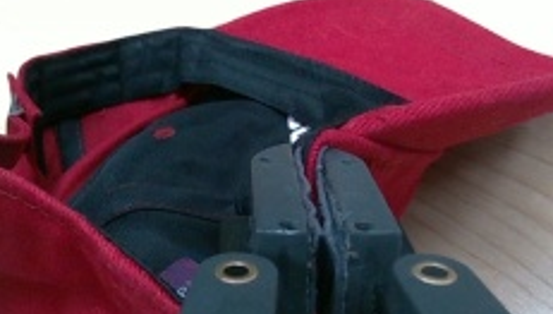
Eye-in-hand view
> How far do you reckon point (424,197) is from point (89,204) (centimetres)? Round it. Reply in plain English.
As the crow flies, point (424,197) to point (89,204) is 14 cm.
> Checking: how far is point (518,188) from point (386,149) (centimetres)? Round it. Reply in plain English.
The segment joining point (518,188) and point (386,149) has a length of 9 cm.
> What is the depth value of point (386,149) (centimetres)? Round it. Reply in plain English.
From where the picture was taken, point (386,149) is about 14 cm away.
> distance camera point (56,87)
Use centimetres. Round it. Reply in plain English.
The depth of point (56,87) is 24 cm.
> Which of these two is further from the camera: point (49,128), point (518,188)? Reply in plain English.
Comparing how far point (49,128) and point (518,188) are from the camera, the farther is point (49,128).
